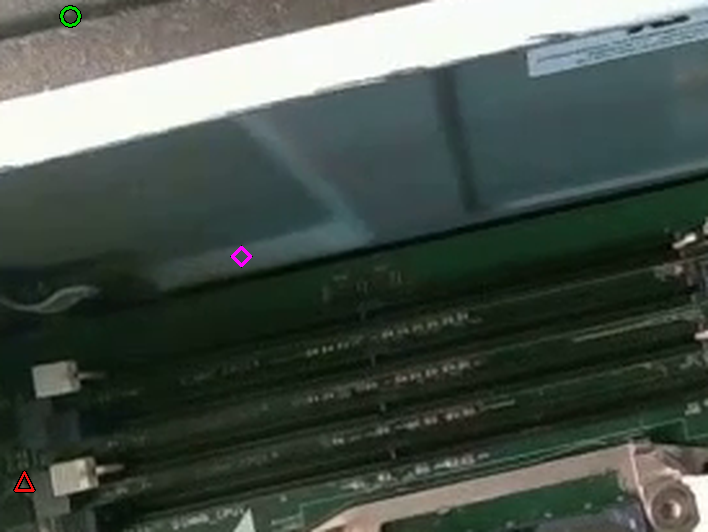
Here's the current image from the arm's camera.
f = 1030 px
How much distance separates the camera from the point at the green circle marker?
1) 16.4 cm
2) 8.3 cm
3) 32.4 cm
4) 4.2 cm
2
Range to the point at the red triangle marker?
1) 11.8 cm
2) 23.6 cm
2
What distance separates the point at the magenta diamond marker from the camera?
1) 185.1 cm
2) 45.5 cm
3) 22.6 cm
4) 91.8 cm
3
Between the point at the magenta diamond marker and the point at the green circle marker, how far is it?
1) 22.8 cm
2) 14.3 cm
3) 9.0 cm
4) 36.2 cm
2
